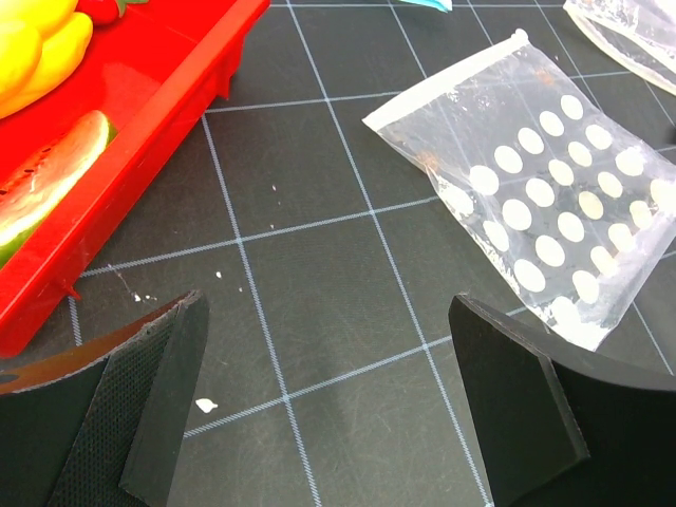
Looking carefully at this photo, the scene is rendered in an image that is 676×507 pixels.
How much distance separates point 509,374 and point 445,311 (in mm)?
211

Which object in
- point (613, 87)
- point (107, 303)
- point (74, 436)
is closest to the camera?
point (74, 436)

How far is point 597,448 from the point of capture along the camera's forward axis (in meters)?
0.068

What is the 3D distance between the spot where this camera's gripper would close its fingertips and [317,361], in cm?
13.1

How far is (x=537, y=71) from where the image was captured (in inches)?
17.65

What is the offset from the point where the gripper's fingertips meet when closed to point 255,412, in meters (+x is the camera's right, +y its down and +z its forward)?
(-0.047, 0.076, 0.098)

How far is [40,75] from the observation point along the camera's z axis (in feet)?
0.833

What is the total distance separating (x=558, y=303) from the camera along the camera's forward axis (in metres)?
0.341

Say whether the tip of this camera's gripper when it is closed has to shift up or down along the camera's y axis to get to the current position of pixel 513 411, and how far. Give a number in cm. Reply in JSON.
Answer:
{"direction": "down", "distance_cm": 1.9}

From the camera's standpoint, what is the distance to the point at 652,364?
0.346 m

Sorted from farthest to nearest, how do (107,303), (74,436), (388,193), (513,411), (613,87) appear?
(613,87) > (388,193) > (107,303) > (513,411) > (74,436)

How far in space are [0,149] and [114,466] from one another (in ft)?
0.856

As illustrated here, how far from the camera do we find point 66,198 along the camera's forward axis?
185mm

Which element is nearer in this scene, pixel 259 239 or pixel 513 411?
pixel 513 411

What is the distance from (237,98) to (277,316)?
176 millimetres

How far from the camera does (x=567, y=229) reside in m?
0.375

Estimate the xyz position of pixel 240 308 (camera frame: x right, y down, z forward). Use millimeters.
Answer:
(-64, 34, 267)

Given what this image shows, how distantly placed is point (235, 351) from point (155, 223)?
0.326 feet

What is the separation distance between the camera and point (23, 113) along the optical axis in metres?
0.268

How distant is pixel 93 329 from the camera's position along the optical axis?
0.785 ft

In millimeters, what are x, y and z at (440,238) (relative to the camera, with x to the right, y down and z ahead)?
(82, -14, 332)

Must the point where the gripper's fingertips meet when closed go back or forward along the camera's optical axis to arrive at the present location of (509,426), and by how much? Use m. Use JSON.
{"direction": "back", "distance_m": 0.048}

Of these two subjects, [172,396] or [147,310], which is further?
[147,310]

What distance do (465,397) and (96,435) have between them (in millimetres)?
257

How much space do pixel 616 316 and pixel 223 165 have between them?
0.348 meters

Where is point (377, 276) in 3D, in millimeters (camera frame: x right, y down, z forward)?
(28, 15, 304)

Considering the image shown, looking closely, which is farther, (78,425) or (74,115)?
(74,115)
